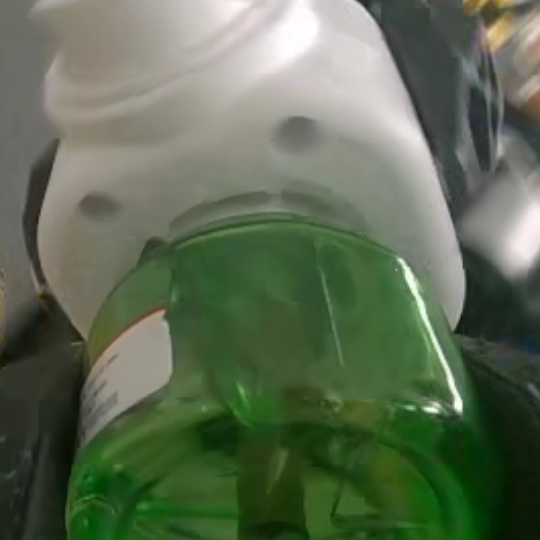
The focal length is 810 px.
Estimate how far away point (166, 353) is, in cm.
7.8
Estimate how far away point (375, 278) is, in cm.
8.2
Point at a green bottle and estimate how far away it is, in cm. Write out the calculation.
Location: (270, 443)
Edges: (82, 403), (495, 467)
Span in pixels = sqrt((495 - 82)^2 + (467 - 403)^2) = 418 px
Actual span ≈ 3.9 cm
Distance = focal length * actual span / span in pixels = 810 * 3.9 / 418 = 7.6 cm
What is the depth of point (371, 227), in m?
0.10
